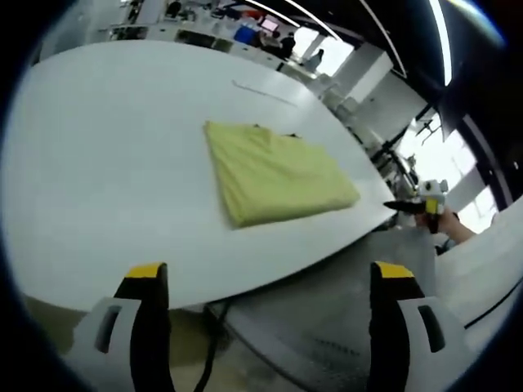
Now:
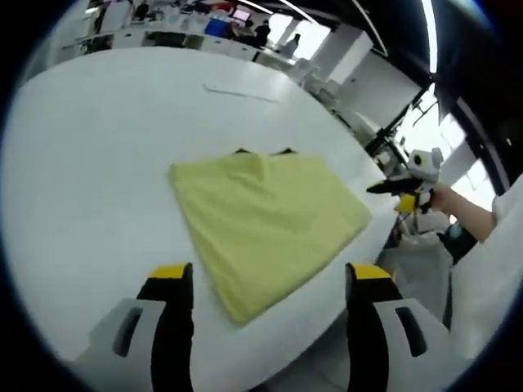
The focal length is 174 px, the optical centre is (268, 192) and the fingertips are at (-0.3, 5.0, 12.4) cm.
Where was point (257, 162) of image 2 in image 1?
[268, 134]
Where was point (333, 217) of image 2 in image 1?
[324, 183]
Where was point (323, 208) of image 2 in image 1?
[316, 175]
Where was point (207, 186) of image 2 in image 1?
[231, 139]
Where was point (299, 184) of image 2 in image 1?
[299, 156]
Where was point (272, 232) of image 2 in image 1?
[274, 175]
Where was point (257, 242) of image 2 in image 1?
[262, 177]
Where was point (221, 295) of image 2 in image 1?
[228, 200]
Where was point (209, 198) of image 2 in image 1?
[231, 145]
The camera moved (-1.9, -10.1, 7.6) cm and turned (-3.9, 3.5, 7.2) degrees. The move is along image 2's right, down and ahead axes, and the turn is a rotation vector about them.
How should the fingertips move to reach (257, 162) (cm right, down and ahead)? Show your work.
Same point in image 1: (268, 134)
Lens distortion: small
With the camera's turn undone = (268, 134) rotated by (3.9, -3.5, -7.2) degrees = (249, 121)
Parallax in y = 121 - 162 = -41 px
Pixels from centre = 121 - 192 = -71 px
Depth = (focal length * move down - pixels from centre * move ahead) / parallax = (174 * (-10.1) - (-71) * 7.6) / (-41) = (-1757.4 - (-539.6)) / (-41) = -1217.8 / (-41) = 29.7 cm
Right of the camera = (x - centre x) * depth / focal length = (257 - 268) * 29.7 / 174 = -1.9 cm
Down from the camera = (y - centre y) * depth / focal length = (162 - 192) * 29.7 / 174 = -5.1 cm
From the fingertips = (right, down, depth) - fingertips = (-1.9, -5.1, 29.7) - (-0.3, 5.0, 12.4) = (-1.6, -10.1, 17.3) cm
Would closing now pinch that exact spot? no
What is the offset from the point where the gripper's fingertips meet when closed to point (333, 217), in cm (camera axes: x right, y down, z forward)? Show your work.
Same point in image 1: (324, 183)
Lens distortion: small
With the camera's turn undone = (324, 183) rotated by (3.9, -3.5, -7.2) degrees = (311, 165)
Parallax in y = 165 - 217 = -52 px
Pixels from centre = 165 - 192 = -27 px
Depth = (focal length * move down - pixels from centre * move ahead) / parallax = (174 * (-10.1) - (-27) * 7.6) / (-52) = (-1757.4 - (-205.2)) / (-52) = -1552.2 / (-52) = 29.9 cm
Right of the camera ~ 11.8 cm
Down from the camera ~ 4.6 cm
From the fingertips = (right, down, depth) - fingertips = (11.8, 4.6, 29.9) - (-0.3, 5.0, 12.4) = (12.1, -0.4, 17.5) cm
Would closing now pinch that exact spot? no
